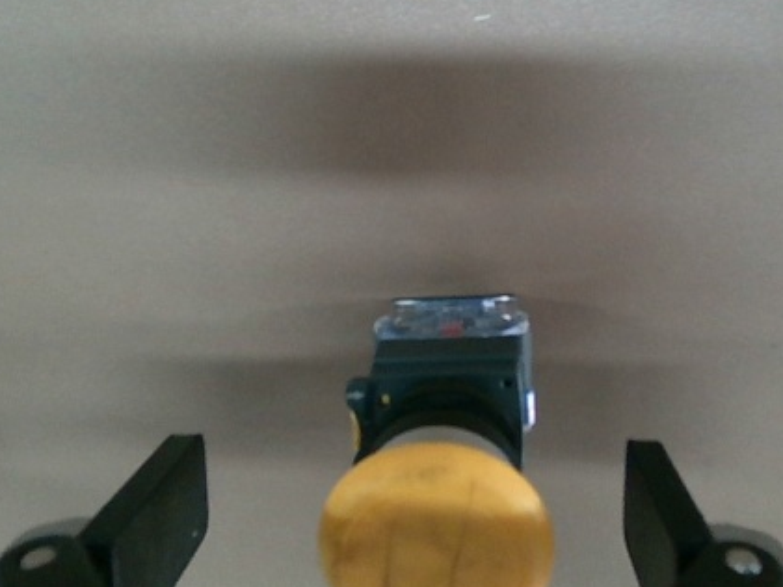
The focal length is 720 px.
How far does the yellow button at (437,548) sit from the gripper fingertips, in centimetres? Roughly is fine. Spell it out.
Answer: Five centimetres
